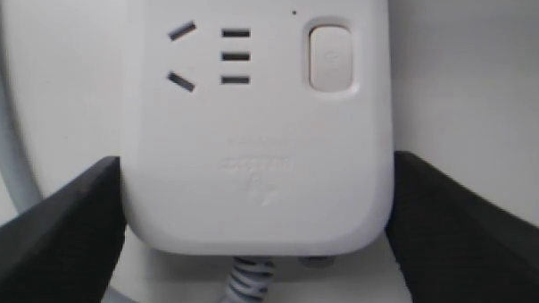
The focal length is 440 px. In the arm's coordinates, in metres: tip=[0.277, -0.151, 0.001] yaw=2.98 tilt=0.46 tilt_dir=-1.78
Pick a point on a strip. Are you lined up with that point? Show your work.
Strip: at (253, 161)
Going straight down, the gripper lands at: (258, 203)
Offset right in the picture ≈ -0.001 m
Offset up in the picture ≈ 0.012 m
Picture right, in the arm's axes = (cos(yaw), sin(yaw)) = (cos(2.98), sin(2.98)) = (-0.987, 0.161)
Picture up, in the arm's axes = (-sin(yaw), cos(yaw)) = (-0.161, -0.987)
Move = offset right · picture right + offset up · picture up = -0.001 · (-0.987, 0.161) + 0.012 · (-0.161, -0.987) = (-0.001, -0.012) m
New position = tip + move = (0.277, -0.151) + (-0.001, -0.012) = (0.276, -0.163) m
Length of the move = √((-0.001)² + (-0.012)²) = 0.012 m
Lined up (within 0.02 m)? 0.012 < 0.02, so yes
